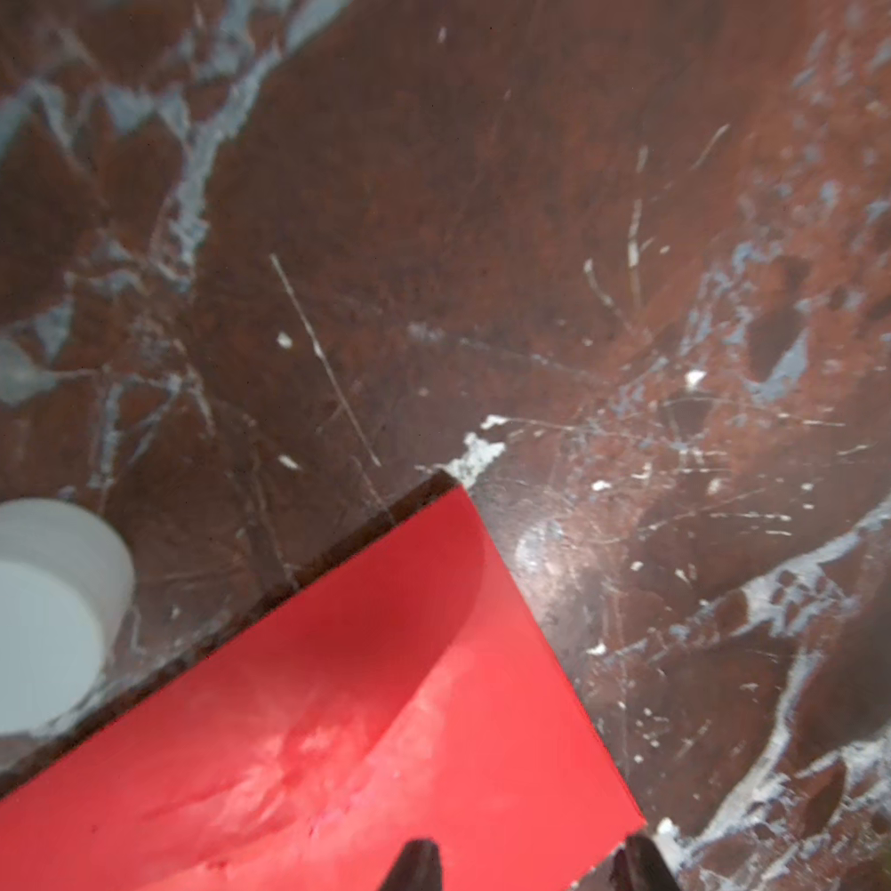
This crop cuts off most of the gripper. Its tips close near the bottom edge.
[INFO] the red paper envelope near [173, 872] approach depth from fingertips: 1 cm.
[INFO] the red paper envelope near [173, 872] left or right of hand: Left.
